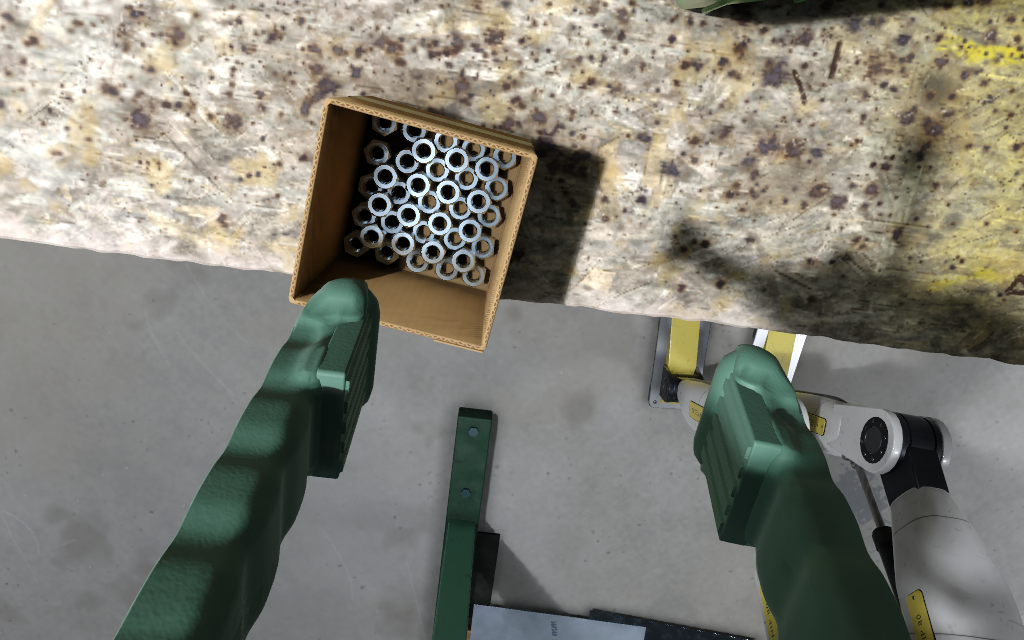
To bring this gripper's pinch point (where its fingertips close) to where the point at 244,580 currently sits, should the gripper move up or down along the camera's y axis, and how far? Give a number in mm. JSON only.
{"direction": "down", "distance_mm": 22}

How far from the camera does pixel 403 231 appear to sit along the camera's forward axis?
1.600 ft

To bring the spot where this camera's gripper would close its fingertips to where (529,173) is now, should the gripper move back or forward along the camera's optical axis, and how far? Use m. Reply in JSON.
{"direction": "forward", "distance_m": 0.201}

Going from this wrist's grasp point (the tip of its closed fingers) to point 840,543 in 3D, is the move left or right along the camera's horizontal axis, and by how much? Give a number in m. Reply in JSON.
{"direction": "right", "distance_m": 0.047}

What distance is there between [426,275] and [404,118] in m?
0.162

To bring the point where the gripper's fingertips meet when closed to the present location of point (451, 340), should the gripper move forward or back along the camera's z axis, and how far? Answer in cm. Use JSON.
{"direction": "forward", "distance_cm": 22.9}

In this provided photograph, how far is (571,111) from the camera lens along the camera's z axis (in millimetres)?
483

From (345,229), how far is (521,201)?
17.2cm

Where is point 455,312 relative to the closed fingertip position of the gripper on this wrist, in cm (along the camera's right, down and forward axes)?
(-4.3, -1.8, 27.6)

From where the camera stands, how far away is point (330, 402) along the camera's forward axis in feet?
0.455

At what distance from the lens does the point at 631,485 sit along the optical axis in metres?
1.627

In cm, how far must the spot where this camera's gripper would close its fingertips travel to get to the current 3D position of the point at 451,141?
34.1

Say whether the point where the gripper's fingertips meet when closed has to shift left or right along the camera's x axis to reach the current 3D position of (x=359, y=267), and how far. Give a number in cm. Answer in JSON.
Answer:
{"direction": "left", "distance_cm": 11.2}

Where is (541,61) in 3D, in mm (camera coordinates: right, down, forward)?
(20, -171, 473)

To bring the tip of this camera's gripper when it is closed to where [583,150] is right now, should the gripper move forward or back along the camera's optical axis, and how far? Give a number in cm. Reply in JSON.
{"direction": "forward", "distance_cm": 31.5}

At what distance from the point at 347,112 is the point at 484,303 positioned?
15.2 centimetres

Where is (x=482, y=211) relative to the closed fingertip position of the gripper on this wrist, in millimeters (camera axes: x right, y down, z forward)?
(-27, -87, 307)

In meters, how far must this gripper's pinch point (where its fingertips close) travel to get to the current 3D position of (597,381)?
1.389

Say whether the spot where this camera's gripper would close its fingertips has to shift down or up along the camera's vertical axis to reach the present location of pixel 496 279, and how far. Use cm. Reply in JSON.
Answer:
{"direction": "up", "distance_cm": 3.8}

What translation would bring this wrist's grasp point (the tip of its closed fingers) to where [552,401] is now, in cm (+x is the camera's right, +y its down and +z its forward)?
(8.1, 16.5, 138.6)
